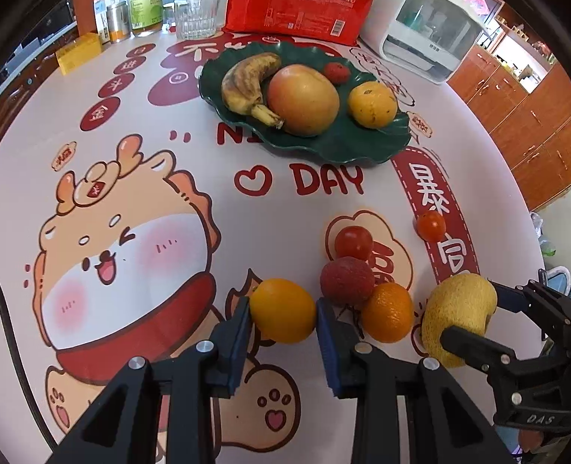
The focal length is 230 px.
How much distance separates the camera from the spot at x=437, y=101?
The camera is 36.4 centimetres from the spot at x=437, y=101.
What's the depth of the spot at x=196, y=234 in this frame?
Its depth is about 14.7 centimetres.
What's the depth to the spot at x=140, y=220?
Roughly 14.2 centimetres from the viewpoint.
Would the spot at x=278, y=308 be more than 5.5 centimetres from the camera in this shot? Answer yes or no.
yes
